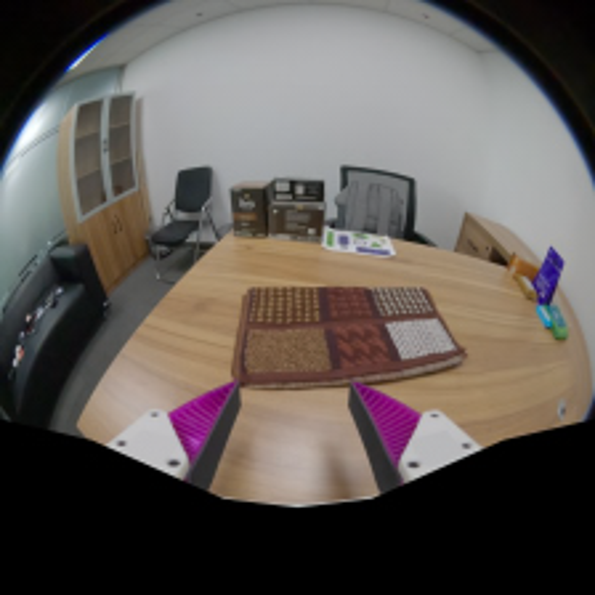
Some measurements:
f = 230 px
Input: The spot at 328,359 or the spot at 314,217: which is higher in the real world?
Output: The spot at 314,217
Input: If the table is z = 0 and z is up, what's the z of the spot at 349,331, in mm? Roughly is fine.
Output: 15 millimeters
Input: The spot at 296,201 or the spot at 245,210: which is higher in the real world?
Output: The spot at 296,201
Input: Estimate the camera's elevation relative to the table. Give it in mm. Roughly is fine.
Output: 271 millimeters
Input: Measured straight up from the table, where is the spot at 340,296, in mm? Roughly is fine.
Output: 16 millimeters
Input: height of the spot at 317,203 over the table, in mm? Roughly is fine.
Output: 108 millimeters
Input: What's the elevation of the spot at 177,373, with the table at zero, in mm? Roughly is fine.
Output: 0 millimeters
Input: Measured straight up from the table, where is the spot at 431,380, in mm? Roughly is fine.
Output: 0 millimeters
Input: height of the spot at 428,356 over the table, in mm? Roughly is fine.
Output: 18 millimeters
